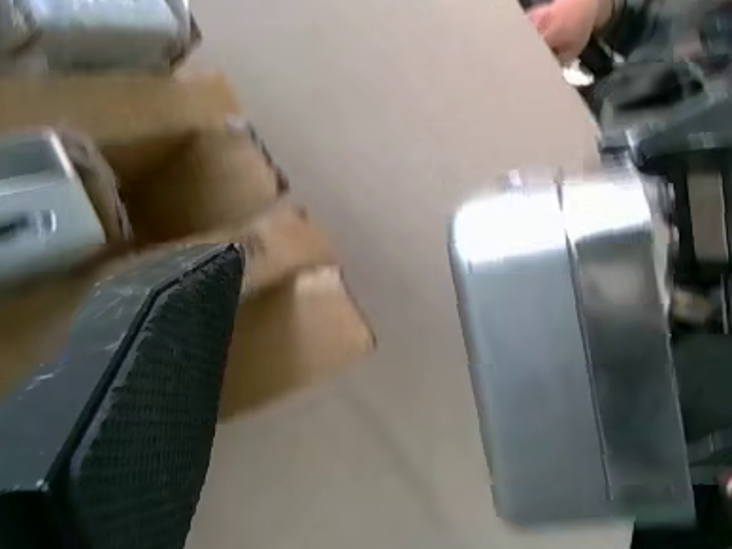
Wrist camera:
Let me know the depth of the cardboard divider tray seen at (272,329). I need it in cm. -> 19.6
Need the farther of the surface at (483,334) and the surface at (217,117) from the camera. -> surface at (217,117)
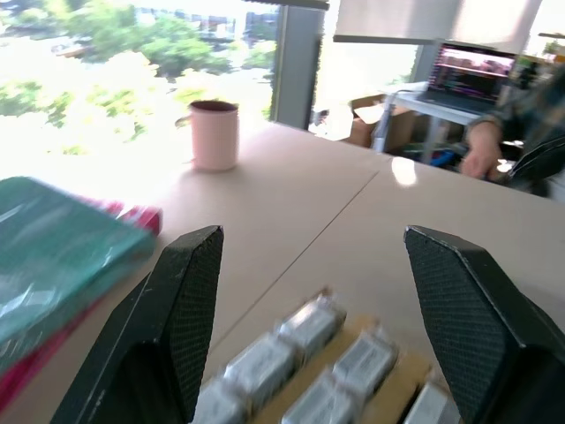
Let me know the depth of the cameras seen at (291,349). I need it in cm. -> 21.7
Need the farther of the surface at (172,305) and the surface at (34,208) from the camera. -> surface at (34,208)
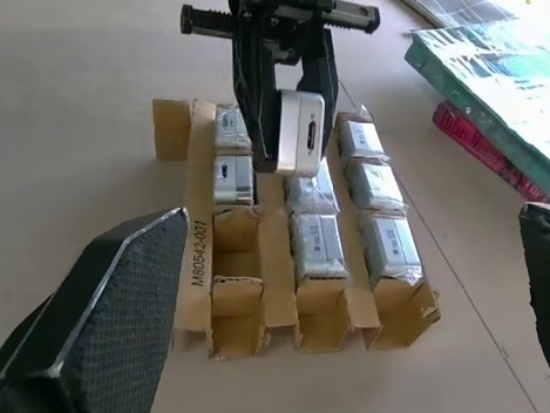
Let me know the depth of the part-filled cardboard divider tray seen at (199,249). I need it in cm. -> 25.9
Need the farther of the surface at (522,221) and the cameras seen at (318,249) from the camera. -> cameras seen at (318,249)
